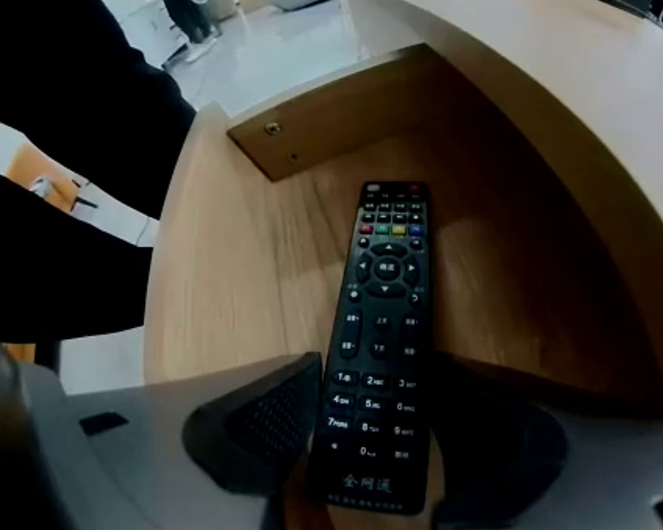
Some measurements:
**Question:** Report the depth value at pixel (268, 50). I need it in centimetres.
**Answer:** Roughly 126 cm.

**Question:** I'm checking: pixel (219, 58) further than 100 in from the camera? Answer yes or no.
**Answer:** No.

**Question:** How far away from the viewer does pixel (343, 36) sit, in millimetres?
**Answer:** Roughly 1085 mm.

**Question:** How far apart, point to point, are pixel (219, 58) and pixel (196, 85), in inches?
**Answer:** Roughly 18 in.

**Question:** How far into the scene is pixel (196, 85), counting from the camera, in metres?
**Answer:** Roughly 1.36 m.

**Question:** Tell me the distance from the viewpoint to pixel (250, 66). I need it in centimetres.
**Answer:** Roughly 120 cm.

